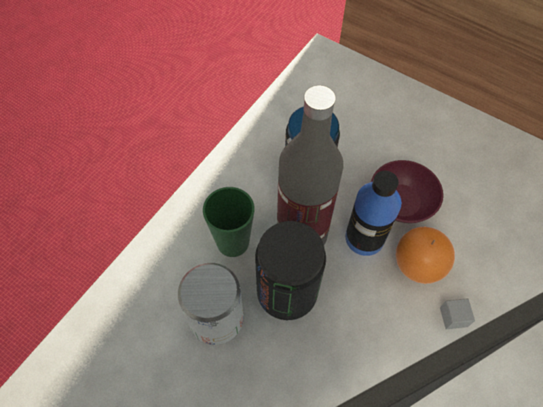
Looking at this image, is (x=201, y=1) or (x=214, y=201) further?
(x=201, y=1)

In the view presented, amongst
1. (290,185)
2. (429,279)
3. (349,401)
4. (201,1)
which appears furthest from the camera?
(201,1)

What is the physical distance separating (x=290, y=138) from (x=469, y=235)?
0.995 feet

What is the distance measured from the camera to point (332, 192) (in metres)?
0.623

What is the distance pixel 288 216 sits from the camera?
67.6 cm

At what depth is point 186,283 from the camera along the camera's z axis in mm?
625

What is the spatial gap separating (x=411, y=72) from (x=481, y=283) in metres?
0.526

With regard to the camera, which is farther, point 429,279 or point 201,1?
point 201,1

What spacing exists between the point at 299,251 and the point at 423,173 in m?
0.295

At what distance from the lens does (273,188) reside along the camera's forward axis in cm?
81.8

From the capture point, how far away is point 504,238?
0.779 meters

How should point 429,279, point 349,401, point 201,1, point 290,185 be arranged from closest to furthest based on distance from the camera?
point 349,401, point 290,185, point 429,279, point 201,1

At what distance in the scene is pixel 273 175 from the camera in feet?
2.723

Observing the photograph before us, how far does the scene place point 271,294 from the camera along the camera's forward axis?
25.18 inches

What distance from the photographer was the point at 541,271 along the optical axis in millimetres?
754

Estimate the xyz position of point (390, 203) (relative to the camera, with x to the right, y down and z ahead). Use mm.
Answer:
(148, 0, 656)

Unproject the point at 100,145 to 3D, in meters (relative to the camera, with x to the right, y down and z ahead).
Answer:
(-0.647, -0.219, 1.991)

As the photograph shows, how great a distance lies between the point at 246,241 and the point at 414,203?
26.9cm

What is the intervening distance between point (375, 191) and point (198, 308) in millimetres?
254

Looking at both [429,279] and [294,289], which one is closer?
[294,289]

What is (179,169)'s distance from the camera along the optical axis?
1.941 meters

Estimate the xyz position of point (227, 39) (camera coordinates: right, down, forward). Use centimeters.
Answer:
(-19.1, -70.9, 227.0)

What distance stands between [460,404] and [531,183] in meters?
0.369
